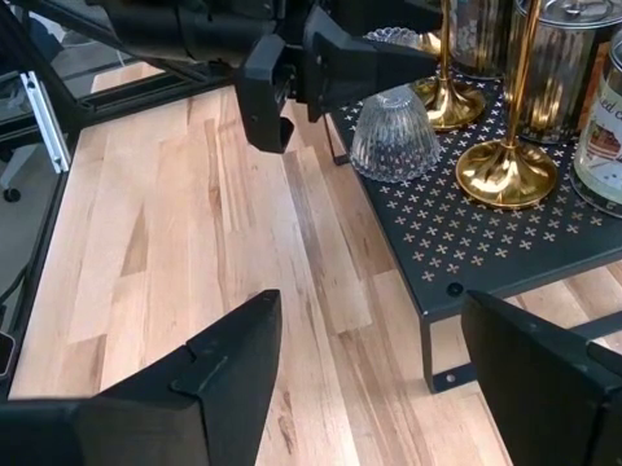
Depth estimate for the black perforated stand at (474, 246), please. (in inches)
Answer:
The distance between the lens and the black perforated stand at (474, 246) is 10.1 in.
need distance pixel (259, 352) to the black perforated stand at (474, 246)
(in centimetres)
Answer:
Pixel (259, 352) and the black perforated stand at (474, 246) sit about 20.7 cm from each other.
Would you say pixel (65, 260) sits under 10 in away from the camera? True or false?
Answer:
False.
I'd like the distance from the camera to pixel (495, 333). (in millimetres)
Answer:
The distance between the lens and pixel (495, 333) is 85 mm.
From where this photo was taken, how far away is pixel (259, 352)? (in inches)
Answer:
The z-distance from the camera to pixel (259, 352) is 3.3 in.
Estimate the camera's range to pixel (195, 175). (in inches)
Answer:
In camera coordinates, pixel (195, 175) has a depth of 23.2 in.
